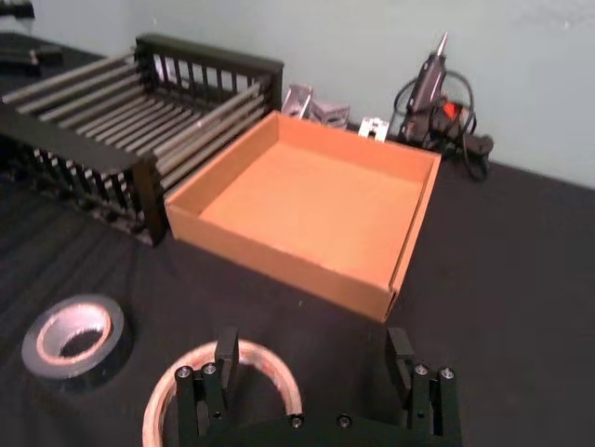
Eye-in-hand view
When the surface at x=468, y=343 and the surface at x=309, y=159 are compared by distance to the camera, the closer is the surface at x=468, y=343.
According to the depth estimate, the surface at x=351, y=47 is 18.4 inches from the camera.
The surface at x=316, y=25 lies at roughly 18.5 inches from the camera.
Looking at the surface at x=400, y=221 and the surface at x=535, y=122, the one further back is the surface at x=535, y=122.
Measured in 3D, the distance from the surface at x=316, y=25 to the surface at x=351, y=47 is 2.2 inches.
